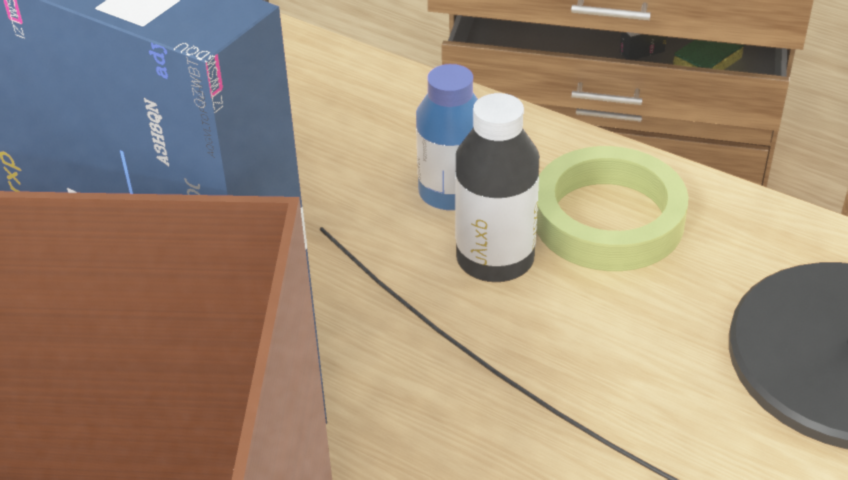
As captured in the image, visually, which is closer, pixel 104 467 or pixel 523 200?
pixel 104 467

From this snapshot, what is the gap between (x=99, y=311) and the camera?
604mm

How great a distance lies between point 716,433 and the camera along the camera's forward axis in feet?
2.392

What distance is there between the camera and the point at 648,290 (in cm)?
81.6

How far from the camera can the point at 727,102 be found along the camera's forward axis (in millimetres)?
2038

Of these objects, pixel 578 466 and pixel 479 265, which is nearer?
pixel 578 466

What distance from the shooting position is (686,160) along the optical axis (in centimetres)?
91.3

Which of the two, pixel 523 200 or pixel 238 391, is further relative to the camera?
pixel 523 200

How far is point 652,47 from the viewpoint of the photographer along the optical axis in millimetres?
2205

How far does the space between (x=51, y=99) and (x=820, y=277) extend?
482 millimetres

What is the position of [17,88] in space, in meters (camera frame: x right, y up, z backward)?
(-0.197, 0.073, -0.611)

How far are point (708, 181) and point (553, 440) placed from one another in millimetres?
262

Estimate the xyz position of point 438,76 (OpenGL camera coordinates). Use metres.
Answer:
(0.010, 0.108, -0.832)

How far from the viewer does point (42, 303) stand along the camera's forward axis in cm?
60.2

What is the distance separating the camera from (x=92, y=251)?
57.7 cm

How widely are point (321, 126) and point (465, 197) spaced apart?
20.3cm

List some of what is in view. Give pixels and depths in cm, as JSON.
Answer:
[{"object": "bottle", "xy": [443, 132], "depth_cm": 83.4}]

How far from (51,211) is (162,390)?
0.406 ft
